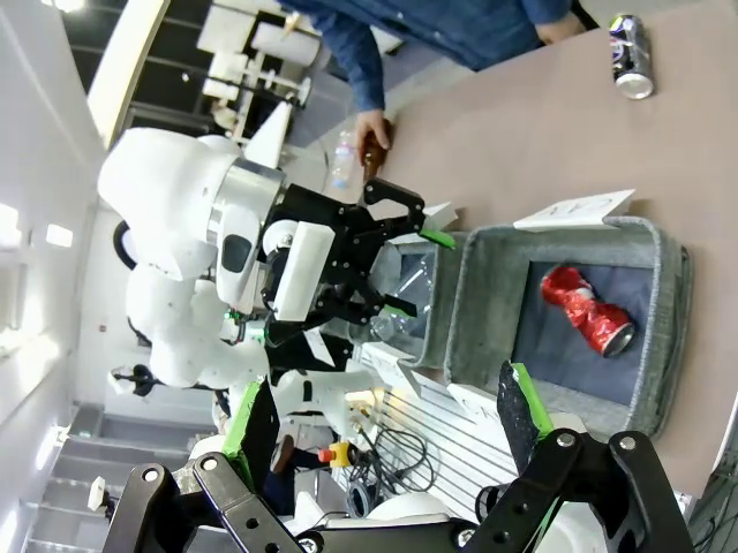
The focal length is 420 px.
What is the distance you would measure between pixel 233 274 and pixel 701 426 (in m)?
0.500

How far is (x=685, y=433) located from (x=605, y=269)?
222mm

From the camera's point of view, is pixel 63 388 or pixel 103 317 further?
pixel 103 317

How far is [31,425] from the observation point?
2901mm

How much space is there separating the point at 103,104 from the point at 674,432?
632.3 cm

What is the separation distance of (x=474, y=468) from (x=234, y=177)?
72.2 cm

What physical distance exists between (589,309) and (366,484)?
0.853 meters

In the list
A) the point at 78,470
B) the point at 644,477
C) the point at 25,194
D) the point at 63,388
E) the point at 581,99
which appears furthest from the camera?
the point at 63,388

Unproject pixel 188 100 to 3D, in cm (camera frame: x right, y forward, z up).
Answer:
(-262.7, 529.4, 268.4)

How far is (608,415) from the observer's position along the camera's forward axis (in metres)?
0.408

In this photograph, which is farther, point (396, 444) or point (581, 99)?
point (396, 444)

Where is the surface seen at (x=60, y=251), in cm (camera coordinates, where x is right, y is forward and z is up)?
(-330.4, 362.2, 36.4)

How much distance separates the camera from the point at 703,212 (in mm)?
353

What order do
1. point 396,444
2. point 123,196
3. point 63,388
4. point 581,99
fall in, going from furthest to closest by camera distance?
point 63,388 → point 396,444 → point 581,99 → point 123,196

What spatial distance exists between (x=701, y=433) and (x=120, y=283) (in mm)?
6011

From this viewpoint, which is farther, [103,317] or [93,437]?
[103,317]

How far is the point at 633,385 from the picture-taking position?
40.3cm

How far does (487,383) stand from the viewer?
0.576 metres

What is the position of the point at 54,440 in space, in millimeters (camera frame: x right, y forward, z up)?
(-3605, 3600, -1775)

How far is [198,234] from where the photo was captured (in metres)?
0.368

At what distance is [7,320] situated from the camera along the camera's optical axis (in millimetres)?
2349

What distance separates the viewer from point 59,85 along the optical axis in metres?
2.502

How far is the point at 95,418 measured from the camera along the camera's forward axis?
4646 mm
